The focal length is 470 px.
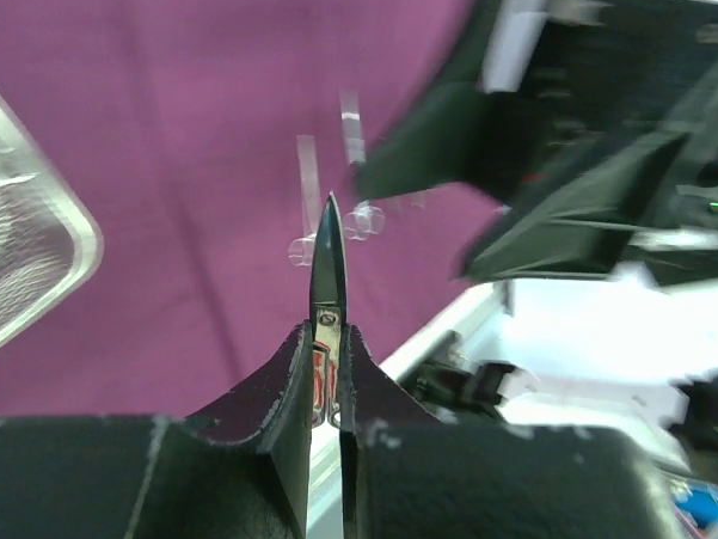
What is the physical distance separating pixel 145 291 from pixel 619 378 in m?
0.753

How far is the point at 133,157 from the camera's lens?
334mm

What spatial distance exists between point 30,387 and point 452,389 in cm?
49.4

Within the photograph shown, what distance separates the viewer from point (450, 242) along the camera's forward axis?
0.713m

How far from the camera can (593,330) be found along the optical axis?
0.830 meters

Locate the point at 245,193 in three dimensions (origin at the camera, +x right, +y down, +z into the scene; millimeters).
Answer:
(-100, -68, 415)

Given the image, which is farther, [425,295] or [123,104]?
[425,295]

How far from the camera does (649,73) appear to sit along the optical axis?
175mm

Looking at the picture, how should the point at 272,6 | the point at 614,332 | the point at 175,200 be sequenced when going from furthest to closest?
the point at 614,332, the point at 272,6, the point at 175,200

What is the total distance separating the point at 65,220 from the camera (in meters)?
0.248

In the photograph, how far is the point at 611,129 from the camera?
7.11 inches

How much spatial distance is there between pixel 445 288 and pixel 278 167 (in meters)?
0.368

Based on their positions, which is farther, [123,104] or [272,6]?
[272,6]

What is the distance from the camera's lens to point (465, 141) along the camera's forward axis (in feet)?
0.779

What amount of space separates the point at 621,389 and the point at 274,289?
37.8 centimetres

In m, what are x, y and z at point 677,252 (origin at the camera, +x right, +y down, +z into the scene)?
(0.177, -0.009, 0.262)

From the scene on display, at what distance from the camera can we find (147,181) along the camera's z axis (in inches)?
13.56

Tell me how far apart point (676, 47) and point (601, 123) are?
33 millimetres

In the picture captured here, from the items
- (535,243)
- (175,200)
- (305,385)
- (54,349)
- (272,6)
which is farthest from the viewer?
(272,6)

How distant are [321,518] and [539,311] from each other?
0.890 m

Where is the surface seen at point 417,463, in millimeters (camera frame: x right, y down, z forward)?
(4, 13, 31)

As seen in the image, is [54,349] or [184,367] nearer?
[54,349]

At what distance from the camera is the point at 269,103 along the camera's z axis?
0.423m
